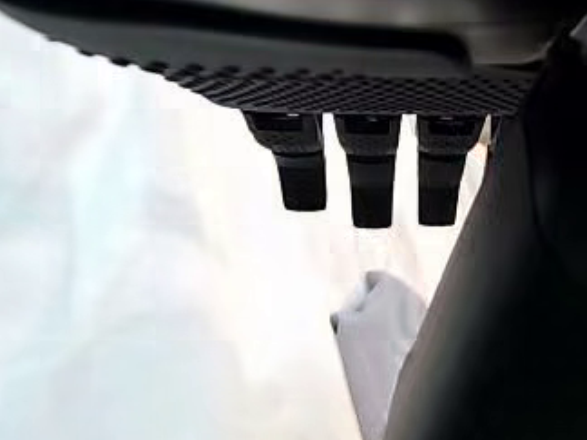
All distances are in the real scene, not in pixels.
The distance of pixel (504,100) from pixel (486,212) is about 23 millimetres.
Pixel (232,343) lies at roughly 233 millimetres from the camera.
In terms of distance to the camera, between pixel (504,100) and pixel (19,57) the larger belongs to pixel (19,57).
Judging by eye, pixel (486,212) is 61 millimetres from the camera.
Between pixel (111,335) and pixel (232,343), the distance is 46 millimetres.
